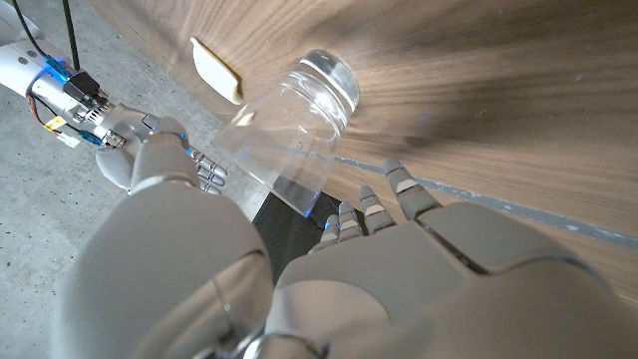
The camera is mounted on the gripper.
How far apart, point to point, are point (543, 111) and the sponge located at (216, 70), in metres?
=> ~0.369m
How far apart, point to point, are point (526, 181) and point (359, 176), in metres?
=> ~0.227m
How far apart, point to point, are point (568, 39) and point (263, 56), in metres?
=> ~0.236m
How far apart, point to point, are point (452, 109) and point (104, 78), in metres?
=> ~0.982m
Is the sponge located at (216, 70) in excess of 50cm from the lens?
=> No
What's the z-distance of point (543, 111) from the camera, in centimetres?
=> ~11.1cm
